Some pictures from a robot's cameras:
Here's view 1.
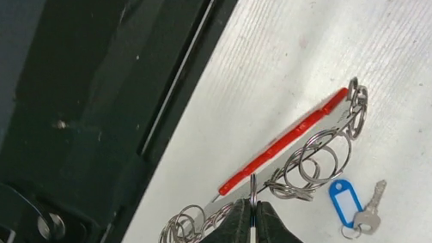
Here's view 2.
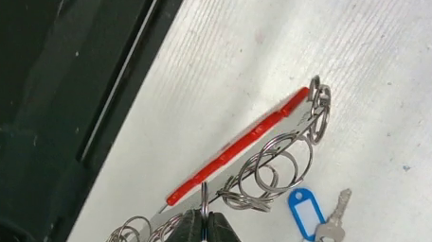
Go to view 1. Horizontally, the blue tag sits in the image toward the right.
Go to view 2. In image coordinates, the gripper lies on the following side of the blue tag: left.
